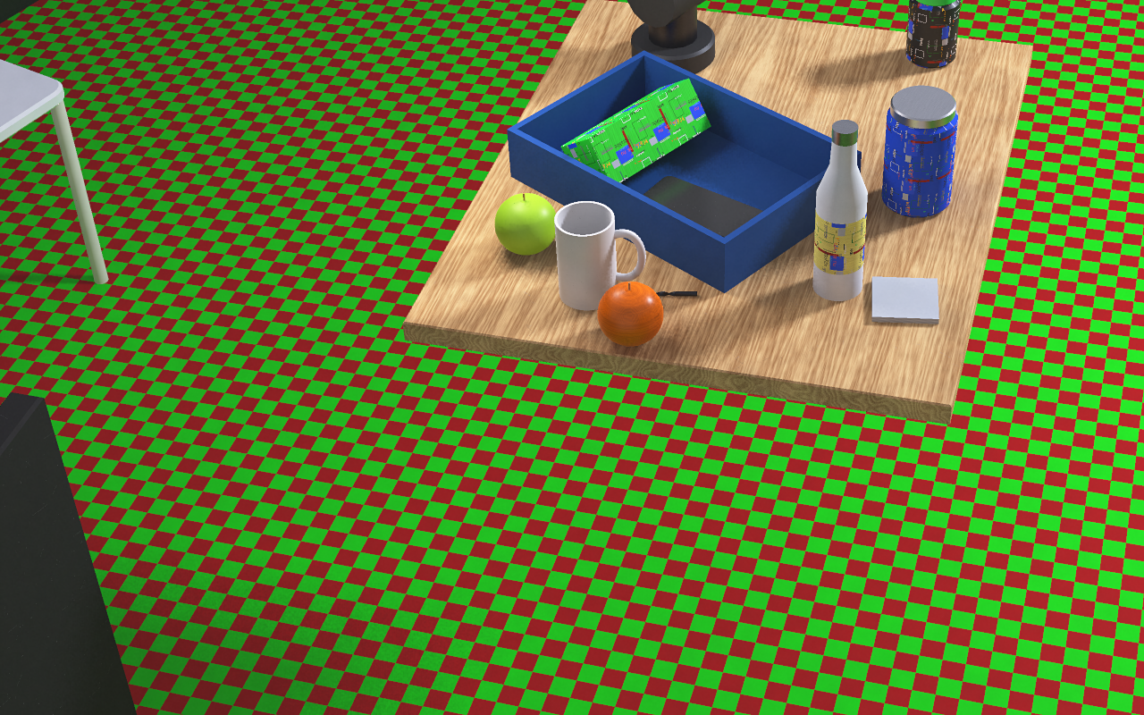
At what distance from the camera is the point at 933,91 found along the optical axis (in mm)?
2444

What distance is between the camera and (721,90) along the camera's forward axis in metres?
2.607

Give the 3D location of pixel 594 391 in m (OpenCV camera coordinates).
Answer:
(0.043, 0.063, 3.663)

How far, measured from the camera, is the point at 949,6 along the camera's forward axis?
2701 mm

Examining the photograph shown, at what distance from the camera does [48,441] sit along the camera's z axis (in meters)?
2.205

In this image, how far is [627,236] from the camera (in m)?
2.338

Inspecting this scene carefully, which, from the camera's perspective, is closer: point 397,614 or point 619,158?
point 619,158

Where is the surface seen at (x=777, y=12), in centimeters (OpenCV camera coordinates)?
(49.1, -82.5, 469.4)

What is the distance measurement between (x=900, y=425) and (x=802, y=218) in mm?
1181

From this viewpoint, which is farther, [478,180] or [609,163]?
[478,180]

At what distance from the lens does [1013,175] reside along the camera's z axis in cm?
413.1

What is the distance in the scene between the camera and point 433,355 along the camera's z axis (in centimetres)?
376.7

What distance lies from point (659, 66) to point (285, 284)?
1487 mm

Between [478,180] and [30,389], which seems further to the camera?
[478,180]

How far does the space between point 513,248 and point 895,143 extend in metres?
0.492

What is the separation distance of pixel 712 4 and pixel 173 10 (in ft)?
4.363

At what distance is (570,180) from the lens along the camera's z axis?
251.2cm
